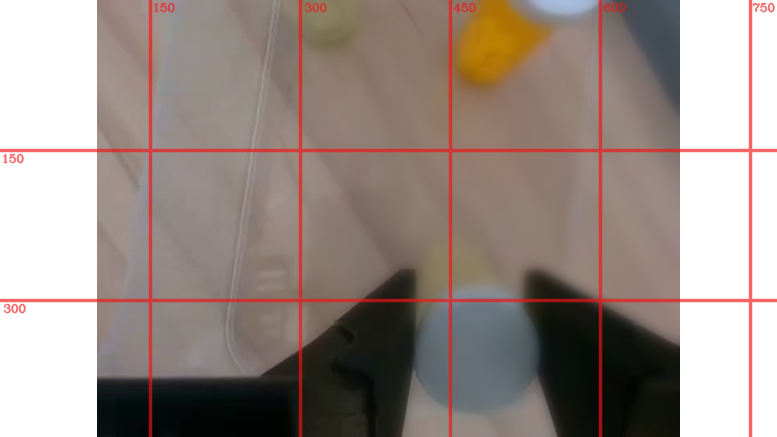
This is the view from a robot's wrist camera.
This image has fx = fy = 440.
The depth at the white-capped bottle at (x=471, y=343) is 8.6 centimetres.
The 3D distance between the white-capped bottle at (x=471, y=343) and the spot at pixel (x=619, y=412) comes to 3.1 centimetres.
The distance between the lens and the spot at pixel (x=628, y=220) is 16.5 centimetres.
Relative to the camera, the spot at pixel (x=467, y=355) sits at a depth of 8.6 centimetres.
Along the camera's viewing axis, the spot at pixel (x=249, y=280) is 15.3 centimetres out.
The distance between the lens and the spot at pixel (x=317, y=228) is 15.5 centimetres.
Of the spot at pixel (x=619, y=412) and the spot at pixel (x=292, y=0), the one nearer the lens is the spot at pixel (x=619, y=412).
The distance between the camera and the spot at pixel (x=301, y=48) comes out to 15.6 centimetres.
